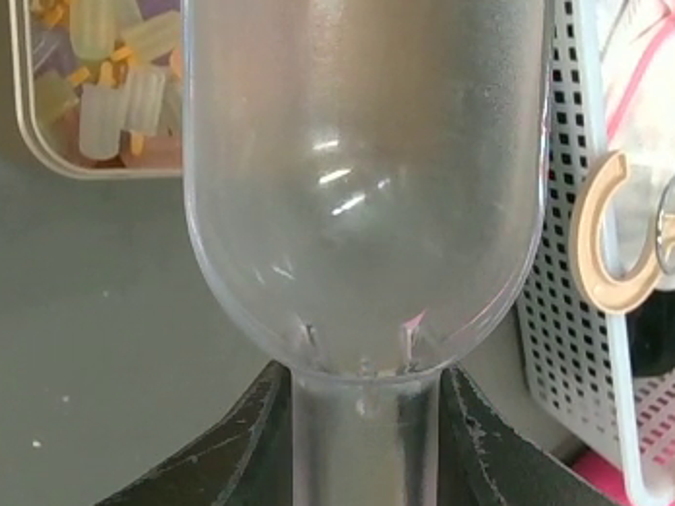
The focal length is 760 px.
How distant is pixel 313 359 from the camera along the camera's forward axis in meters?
0.13

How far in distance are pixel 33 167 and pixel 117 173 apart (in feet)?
0.12

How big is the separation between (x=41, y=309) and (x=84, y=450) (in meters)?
0.07

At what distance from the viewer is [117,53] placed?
301mm

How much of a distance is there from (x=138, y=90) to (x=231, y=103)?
0.18 meters

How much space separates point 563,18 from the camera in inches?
13.59

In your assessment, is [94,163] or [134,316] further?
[134,316]

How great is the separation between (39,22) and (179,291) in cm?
12.4

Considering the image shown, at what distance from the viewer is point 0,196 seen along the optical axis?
294 millimetres

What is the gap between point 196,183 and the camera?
144 mm

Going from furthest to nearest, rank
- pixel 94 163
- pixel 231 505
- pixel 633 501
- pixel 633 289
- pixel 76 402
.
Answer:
pixel 633 501 → pixel 633 289 → pixel 76 402 → pixel 94 163 → pixel 231 505

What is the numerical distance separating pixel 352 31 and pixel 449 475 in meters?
0.08

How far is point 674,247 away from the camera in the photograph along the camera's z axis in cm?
37.6

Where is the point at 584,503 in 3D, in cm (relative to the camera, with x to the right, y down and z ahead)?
(2.7, 2.7, 8.0)

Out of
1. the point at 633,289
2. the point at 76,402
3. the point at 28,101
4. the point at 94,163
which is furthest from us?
the point at 633,289

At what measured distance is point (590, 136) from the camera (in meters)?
0.35

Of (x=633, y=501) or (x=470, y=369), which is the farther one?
(x=470, y=369)

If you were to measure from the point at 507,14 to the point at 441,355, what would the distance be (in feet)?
0.20

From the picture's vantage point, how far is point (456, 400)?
11.7 cm

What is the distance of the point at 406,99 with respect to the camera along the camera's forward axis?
0.461 feet

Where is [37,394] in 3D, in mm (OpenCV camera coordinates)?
(-120, 57, 312)

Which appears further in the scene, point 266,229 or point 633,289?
point 633,289

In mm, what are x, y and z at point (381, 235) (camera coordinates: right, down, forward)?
(8, -3, 140)
